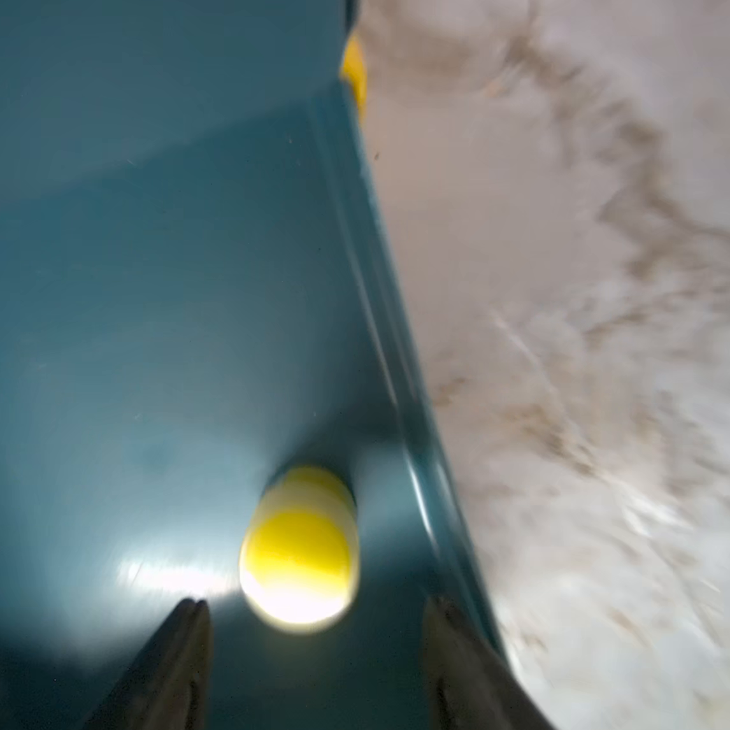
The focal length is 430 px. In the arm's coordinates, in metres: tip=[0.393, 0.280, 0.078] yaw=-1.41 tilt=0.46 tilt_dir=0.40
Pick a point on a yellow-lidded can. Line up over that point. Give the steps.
Yellow-lidded can: at (302, 541)
Where the gripper would land: (328, 574)
Offset right in the picture ≈ -0.007 m
Offset up in the picture ≈ 0.007 m
Picture right, in the arm's axes = (cos(yaw), sin(yaw)) = (cos(-1.41), sin(-1.41)) = (0.160, -0.987)
Picture up, in the arm's axes = (-sin(yaw), cos(yaw)) = (0.987, 0.160)
Move = offset right × picture right + offset up × picture up = -0.007 × (0.160, -0.987) + 0.007 × (0.987, 0.160) = (0.006, 0.008) m
Target = tip + move = (0.393, 0.280) + (0.006, 0.008) = (0.399, 0.288) m
Length of the move = √(0.006² + 0.008²) = 0.010 m
Lined up already (within 0.02 m)? 0.010 < 0.02, so yes
